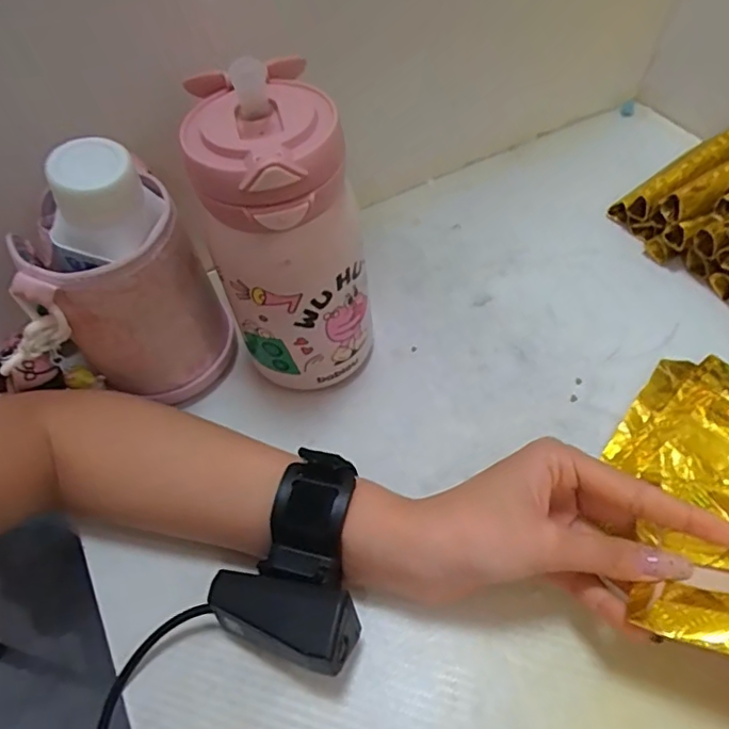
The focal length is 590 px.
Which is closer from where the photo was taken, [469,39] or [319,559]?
[319,559]

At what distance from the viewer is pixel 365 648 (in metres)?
0.298

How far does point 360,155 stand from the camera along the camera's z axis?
515 mm

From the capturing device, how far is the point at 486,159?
0.519m

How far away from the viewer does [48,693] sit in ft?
3.351

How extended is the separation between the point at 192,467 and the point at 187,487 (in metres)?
0.012

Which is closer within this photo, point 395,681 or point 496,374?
point 395,681

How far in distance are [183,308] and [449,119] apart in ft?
0.976

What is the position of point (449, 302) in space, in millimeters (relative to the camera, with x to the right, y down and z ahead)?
(61, -45, 429)

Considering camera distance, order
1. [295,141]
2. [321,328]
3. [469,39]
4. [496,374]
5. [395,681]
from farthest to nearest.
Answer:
[469,39] → [496,374] → [321,328] → [395,681] → [295,141]

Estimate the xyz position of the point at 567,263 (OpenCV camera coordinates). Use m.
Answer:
(0.150, -0.074, 0.439)

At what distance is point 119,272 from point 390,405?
0.179m

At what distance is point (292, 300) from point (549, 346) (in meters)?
0.186

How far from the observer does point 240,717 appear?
0.286 metres

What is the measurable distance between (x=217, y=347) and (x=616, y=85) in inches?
16.86

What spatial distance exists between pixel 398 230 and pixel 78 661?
1324mm

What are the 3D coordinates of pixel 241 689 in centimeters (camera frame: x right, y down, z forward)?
(-6.1, 16.1, 29.4)

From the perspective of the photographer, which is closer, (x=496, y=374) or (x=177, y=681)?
(x=177, y=681)

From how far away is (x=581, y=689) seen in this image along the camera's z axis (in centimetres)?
28.1

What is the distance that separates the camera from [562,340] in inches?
15.86

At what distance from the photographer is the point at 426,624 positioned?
0.986 feet

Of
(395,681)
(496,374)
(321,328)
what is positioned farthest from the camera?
(496,374)

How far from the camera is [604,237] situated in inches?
17.77
